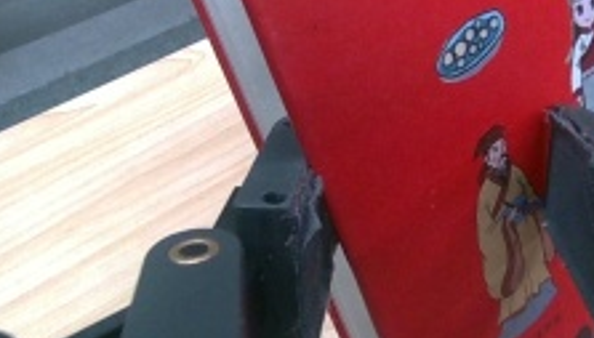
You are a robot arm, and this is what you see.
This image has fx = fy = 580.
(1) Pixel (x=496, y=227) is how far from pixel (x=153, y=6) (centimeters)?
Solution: 163.5 centimeters
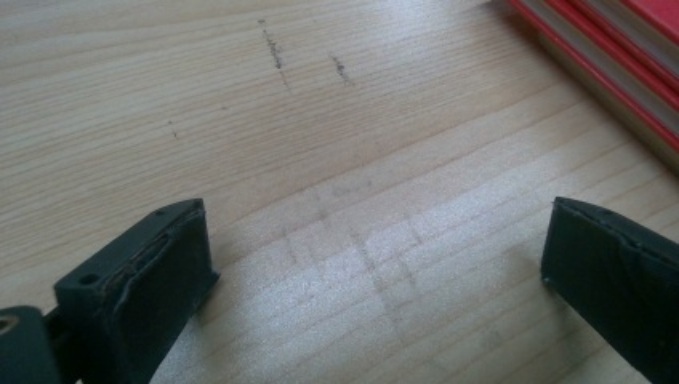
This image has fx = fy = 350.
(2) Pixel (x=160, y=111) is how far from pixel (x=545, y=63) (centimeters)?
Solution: 14.5 centimeters
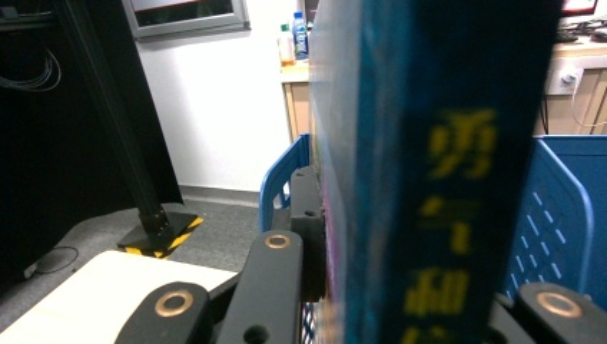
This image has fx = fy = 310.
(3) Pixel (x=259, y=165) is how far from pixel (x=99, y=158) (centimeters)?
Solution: 76.7 centimeters
